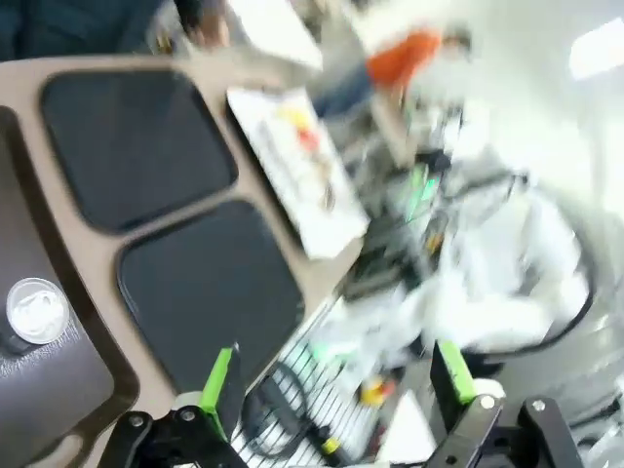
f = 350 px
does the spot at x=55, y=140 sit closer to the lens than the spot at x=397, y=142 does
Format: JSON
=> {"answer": true}
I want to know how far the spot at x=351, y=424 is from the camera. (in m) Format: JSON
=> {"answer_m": 0.883}
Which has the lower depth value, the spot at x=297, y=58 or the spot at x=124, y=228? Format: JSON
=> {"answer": "spot at x=124, y=228"}
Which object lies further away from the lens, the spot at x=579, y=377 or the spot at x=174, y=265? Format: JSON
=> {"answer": "spot at x=579, y=377"}
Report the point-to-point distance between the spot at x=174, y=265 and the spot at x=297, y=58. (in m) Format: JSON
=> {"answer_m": 0.998}
